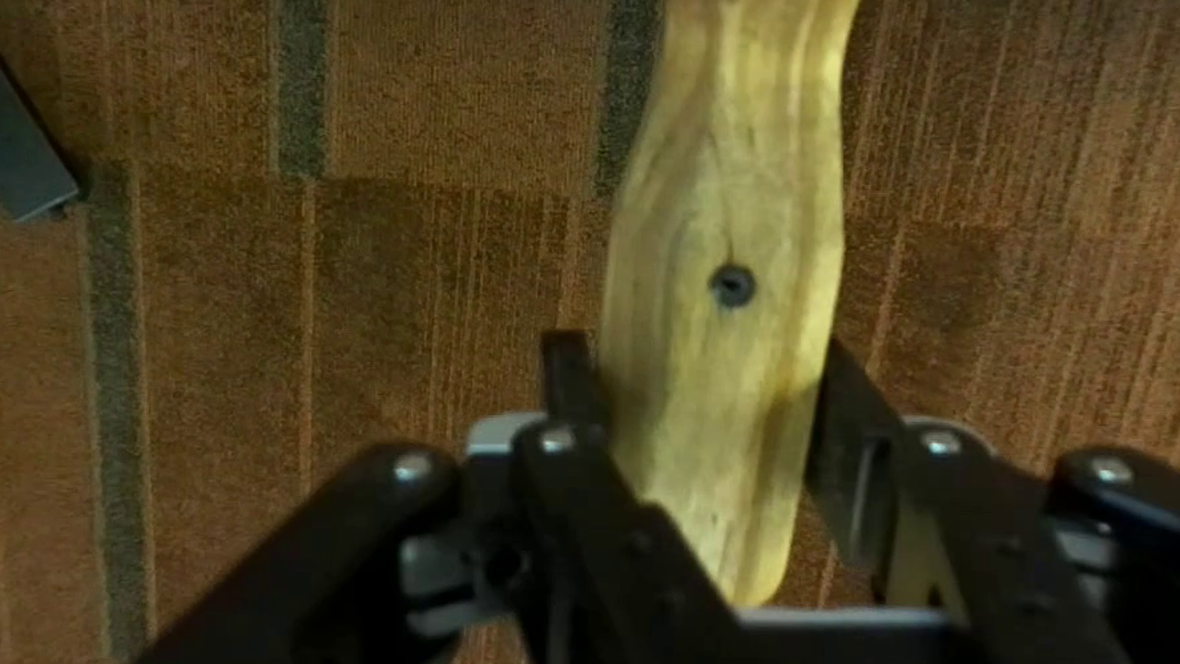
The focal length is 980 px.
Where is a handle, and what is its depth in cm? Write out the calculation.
Position in the image: (742, 140)
Edge pixels: (625, 169), (842, 209)
Size in pixels = sqrt((842 - 625)^2 + (209 - 169)^2) = 221 px
True size: about 3.1 cm
Depth = focal length * true size / size in pixels = 980 * 3.1 / 221 = 13.7 cm
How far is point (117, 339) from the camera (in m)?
1.043
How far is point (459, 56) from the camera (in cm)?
95.8
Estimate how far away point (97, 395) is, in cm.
106.4
